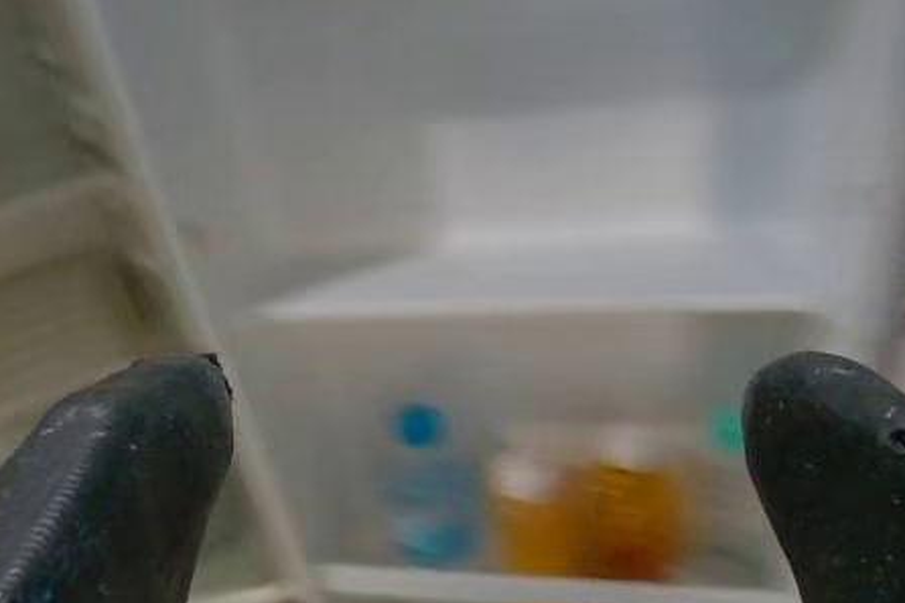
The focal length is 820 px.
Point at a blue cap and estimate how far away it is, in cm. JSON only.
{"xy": [421, 423], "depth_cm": 55.6}
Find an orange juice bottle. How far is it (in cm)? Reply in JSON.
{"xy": [528, 488], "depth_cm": 56.6}
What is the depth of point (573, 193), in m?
0.470
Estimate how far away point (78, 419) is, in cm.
7.4
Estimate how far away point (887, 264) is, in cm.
39.8
